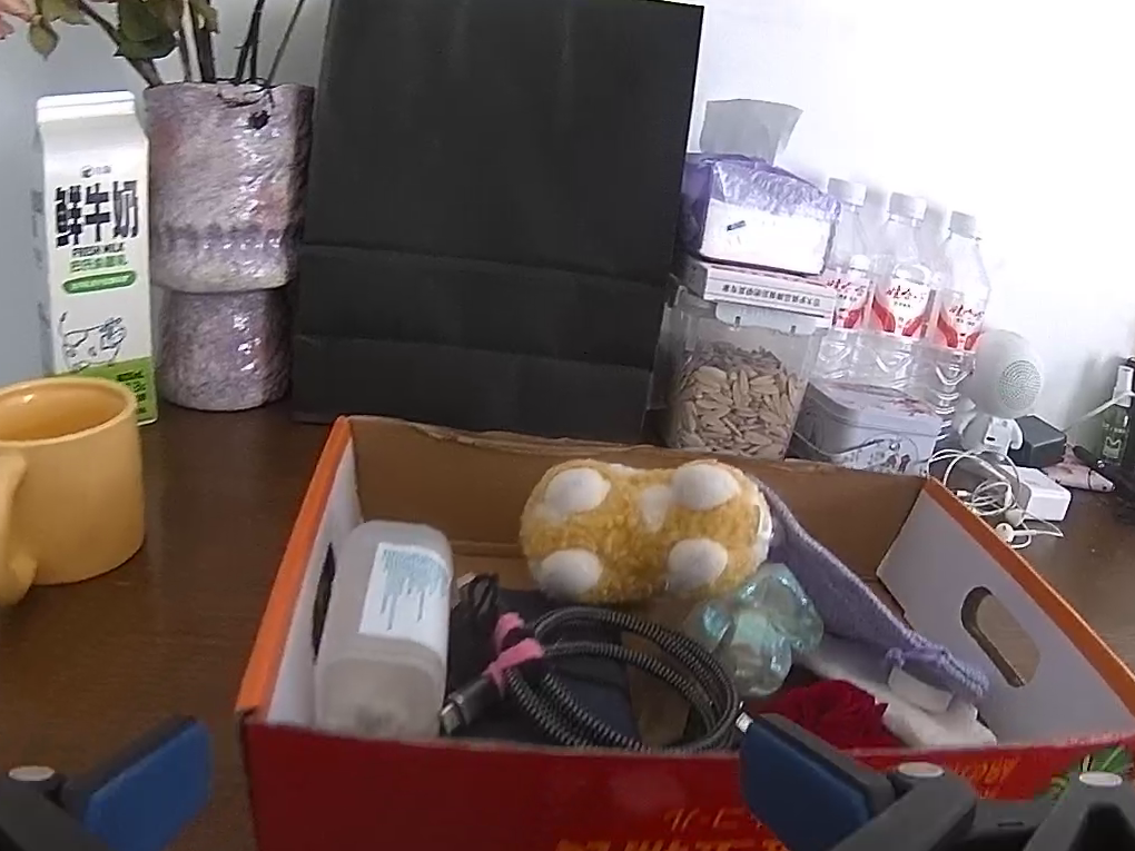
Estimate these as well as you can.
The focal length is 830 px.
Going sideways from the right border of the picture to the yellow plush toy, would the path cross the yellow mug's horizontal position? No
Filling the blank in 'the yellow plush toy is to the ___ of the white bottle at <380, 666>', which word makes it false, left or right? Left
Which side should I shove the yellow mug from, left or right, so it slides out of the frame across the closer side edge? Right
